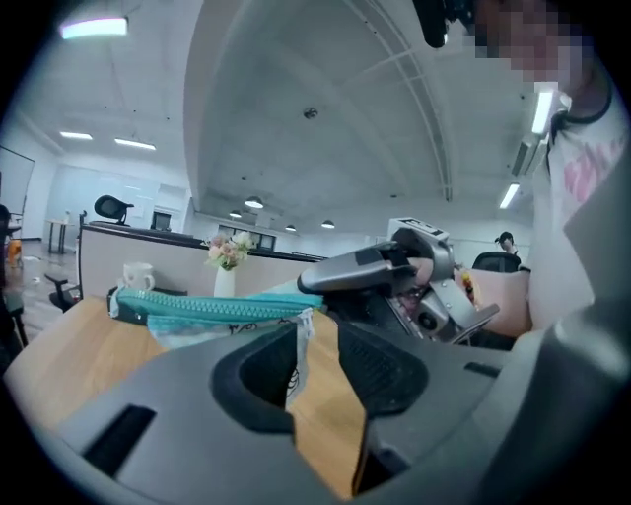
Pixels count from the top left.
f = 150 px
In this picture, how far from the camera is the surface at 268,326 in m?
~0.10 m
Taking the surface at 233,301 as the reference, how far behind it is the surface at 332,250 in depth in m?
~6.33 m
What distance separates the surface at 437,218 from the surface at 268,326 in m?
~5.34 m
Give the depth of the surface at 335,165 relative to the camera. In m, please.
~3.55 m
